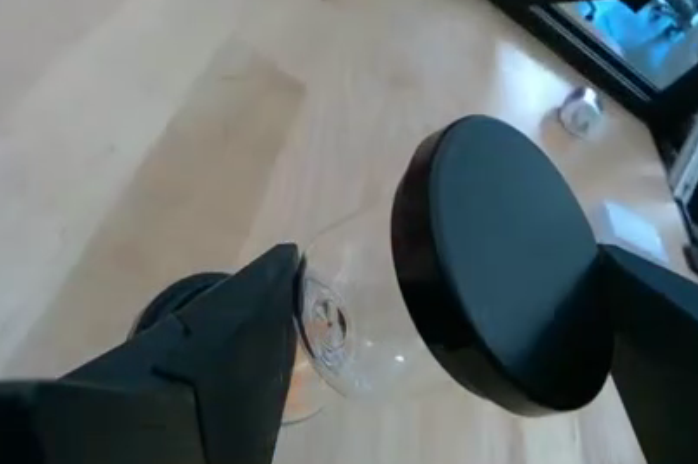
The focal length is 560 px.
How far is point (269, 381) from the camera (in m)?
0.085
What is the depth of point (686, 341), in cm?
7.5
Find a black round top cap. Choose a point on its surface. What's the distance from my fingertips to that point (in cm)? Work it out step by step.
Where the fingertips would meet: pixel (444, 265), depth ≈ 11.0 cm
Black round top cap: pixel (494, 241), depth ≈ 8.3 cm
Ahead = object depth - fingertip depth = 8.3 - 11.0 = -2.7 cm
Right of the fingertips ≈ 0.5 cm
Down from the fingertips ≈ -0.8 cm
Distance = √(ahead² + right² + down²) = √((-2.7)² + 0.5² + (-0.8)²) = 2.9 cm
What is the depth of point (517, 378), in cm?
7.3
